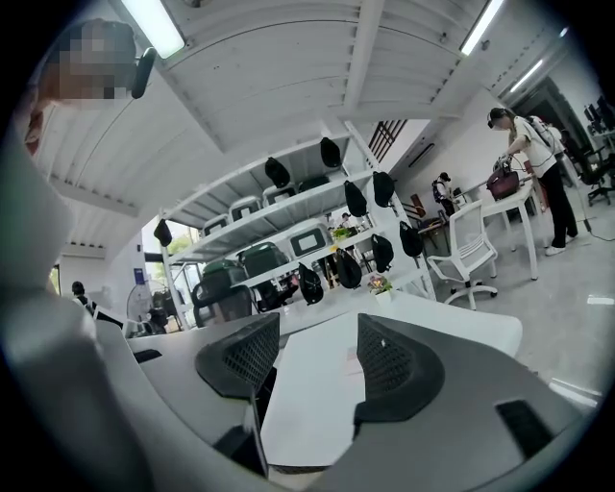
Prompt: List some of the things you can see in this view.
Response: Shelves, dark bags, tables, chairs, people, ceiling lights

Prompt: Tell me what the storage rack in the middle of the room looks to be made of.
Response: It looks like it is made of white-painted metal.

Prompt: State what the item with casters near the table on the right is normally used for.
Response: Sitting on

Prompt: Could you check which is nearer to the camera, point <265, 144> or point <264, 224>?
Response: point <264, 224>

Prompt: Work out how far point <247, 144> is from the camera's viewpoint.
Response: 160.1 cm

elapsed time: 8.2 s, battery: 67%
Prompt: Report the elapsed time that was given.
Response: The elapsed time given is 8.2 s.

Prompt: Camera distance of the point near <356, 364>?
Response: 34.9 cm

